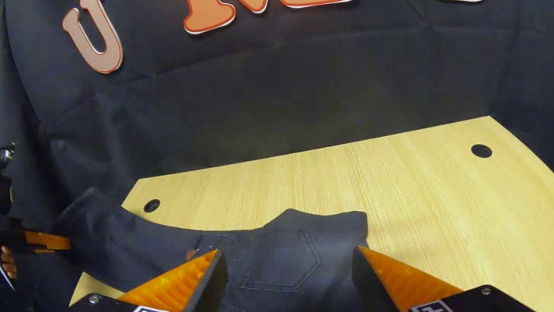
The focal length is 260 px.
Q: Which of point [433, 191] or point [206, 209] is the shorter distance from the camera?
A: point [433, 191]
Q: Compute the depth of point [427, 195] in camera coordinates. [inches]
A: 15.5
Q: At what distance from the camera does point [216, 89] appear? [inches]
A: 20.7
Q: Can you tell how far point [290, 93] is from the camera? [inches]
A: 20.3
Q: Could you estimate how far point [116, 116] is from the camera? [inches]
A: 24.3
